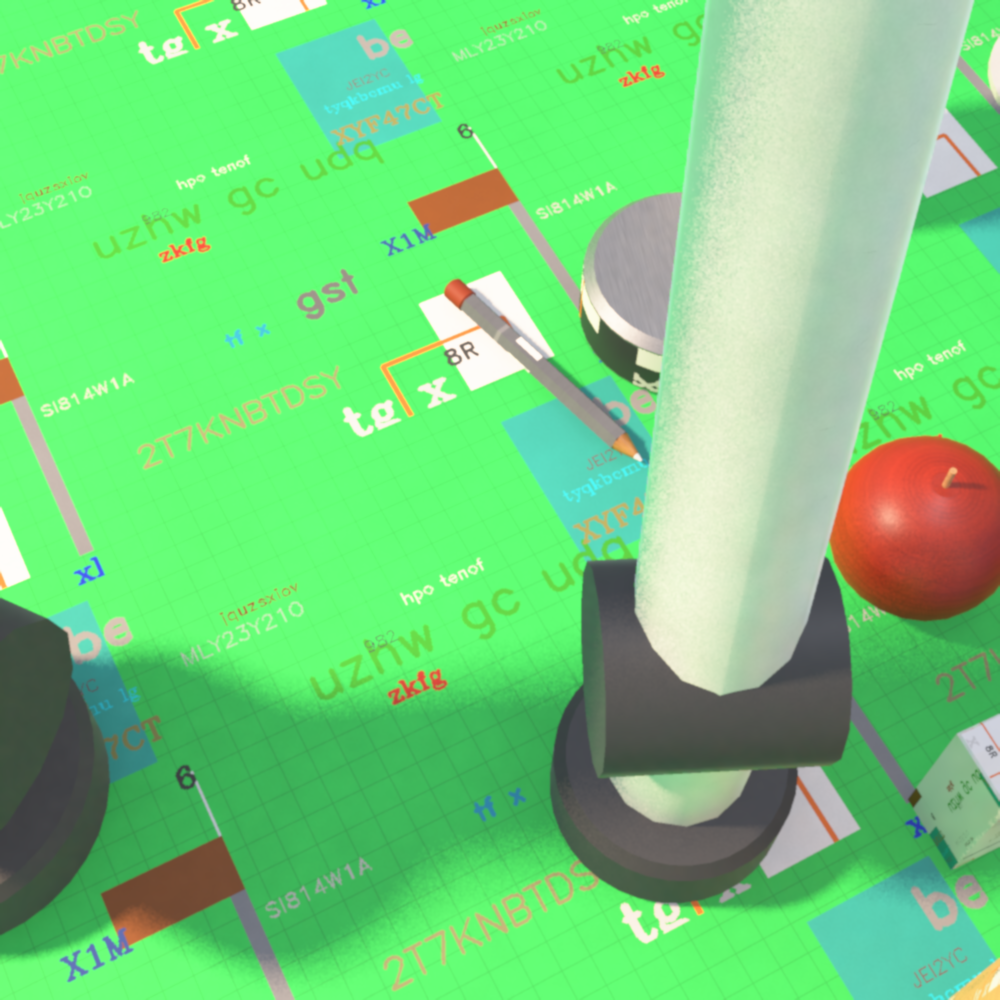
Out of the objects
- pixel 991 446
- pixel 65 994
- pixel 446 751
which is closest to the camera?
pixel 65 994

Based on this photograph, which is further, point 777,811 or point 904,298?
point 904,298

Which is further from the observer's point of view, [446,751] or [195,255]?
[195,255]

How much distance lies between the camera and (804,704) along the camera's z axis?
0.440m

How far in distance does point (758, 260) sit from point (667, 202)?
344 mm

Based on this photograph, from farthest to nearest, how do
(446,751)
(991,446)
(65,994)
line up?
(991,446) > (446,751) > (65,994)

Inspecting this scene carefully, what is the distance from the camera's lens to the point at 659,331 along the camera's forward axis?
2.046 feet

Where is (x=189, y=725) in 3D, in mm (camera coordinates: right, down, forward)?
(-113, 82, 576)

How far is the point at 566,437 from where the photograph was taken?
64.0 cm

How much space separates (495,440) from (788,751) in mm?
227

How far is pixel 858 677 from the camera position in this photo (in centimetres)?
59.1

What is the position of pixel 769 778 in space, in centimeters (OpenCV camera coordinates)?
(9.1, 9.4, 53.4)

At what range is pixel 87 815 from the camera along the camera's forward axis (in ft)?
1.753

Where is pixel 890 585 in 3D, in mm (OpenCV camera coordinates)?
(139, 30, 565)

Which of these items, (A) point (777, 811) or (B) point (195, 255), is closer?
(A) point (777, 811)

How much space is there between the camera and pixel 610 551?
615mm

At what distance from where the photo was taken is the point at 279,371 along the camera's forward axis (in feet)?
2.142

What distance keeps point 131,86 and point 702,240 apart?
472 millimetres

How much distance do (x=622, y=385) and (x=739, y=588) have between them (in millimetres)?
262

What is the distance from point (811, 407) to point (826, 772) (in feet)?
0.840

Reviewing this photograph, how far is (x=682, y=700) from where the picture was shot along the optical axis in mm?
437

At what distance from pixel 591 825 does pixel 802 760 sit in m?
0.097

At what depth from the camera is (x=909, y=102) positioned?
0.292 m
